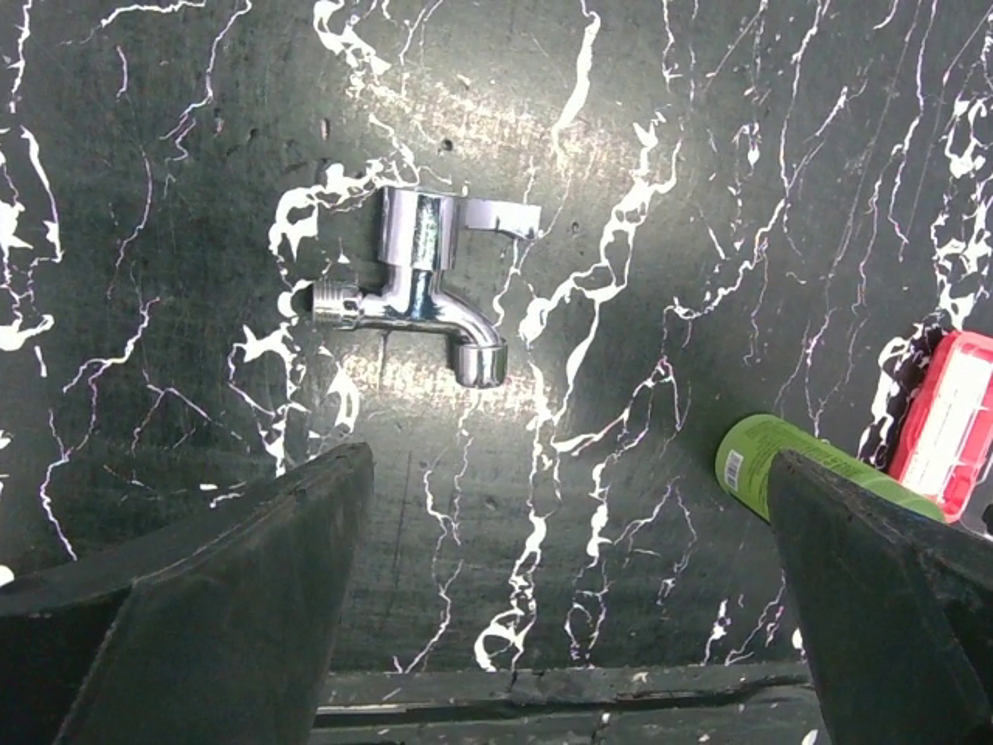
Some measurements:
With respect to the gripper, is the shiny metal tap at column 413, row 306 located on the left or on the right? left
Distance the end effector must still advance to draw level with the shiny metal tap at column 413, row 306? In cm, please. Roughly is fine. about 11 centimeters
